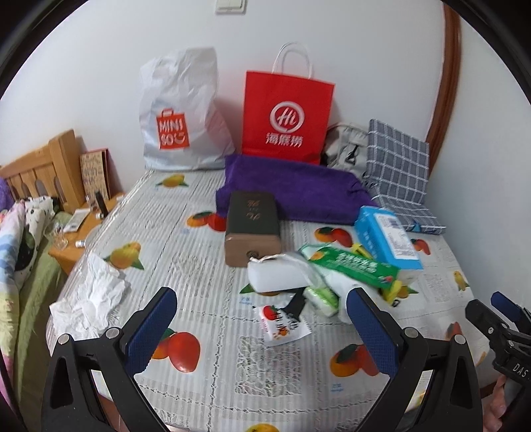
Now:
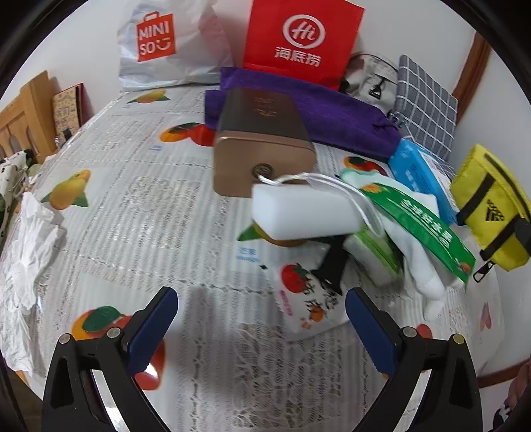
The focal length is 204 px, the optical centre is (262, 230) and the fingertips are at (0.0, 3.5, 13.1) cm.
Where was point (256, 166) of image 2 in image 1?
[249, 252]
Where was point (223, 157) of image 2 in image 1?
[229, 247]
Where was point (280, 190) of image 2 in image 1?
[261, 266]
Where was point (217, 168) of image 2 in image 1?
[227, 253]
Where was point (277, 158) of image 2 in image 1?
[260, 246]
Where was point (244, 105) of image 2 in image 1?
[241, 210]
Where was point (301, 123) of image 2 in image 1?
[276, 219]
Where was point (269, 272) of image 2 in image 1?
[256, 309]
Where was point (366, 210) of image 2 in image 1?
[309, 274]
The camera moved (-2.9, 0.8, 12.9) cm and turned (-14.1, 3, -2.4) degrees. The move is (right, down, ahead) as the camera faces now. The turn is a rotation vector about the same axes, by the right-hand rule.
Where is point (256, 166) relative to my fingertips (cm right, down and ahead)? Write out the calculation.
Match in image 1: (249, 252)
Lens distortion: small
With the camera's turn undone = (249, 252) rotated by (14.1, -3, 2.4) degrees = (238, 201)
Disparity in y = 201 − 166 = 35 px
Pixels from centre = 201 − 230 = -29 px
Depth = (focal length × move down − pixels from centre × move ahead) / disparity = (204 × 0.8 − (-29) × 12.9) / 35 = (163.2 − (-374.1)) / 35 = 537.3 / 35 = 15.4 cm
Right of the camera ≈ -0.5 cm
Down from the camera ≈ -5.0 cm
Offset = (right, down, depth) − fingertips = (-0.5, -5.0, 15.4) − (0.0, 3.5, 13.1) = (-0.5, -8.5, 2.3) cm
Would closing now pinch that exact spot? no
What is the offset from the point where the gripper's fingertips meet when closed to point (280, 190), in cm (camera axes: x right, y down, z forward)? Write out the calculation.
Match in image 1: (261, 266)
Lens distortion: small
With the camera's turn undone = (261, 266) rotated by (14.1, -3, 2.4) degrees = (250, 215)
Disparity in x = 250 − 280 = -30 px
Pixels from centre = 250 − 262 = -12 px
Depth = (focal length × move right − pixels from centre × move ahead) / disparity = (204 × (-2.9) − (-12) × 12.9) / (-30) = (-591.6 − (-154.8)) / (-30) = -436.8 / (-30) = 14.6 cm
Right of the camera = (x − centre x) × depth / focal length = (280 − 262) × 14.6 / 204 = 1.3 cm
Down from the camera = (y − centre y) × depth / focal length = (190 − 230) × 14.6 / 204 = -2.9 cm
Offset = (right, down, depth) − fingertips = (1.3, -2.9, 14.6) − (0.0, 3.5, 13.1) = (1.3, -6.4, 1.5) cm
Would closing now pinch that exact spot? no
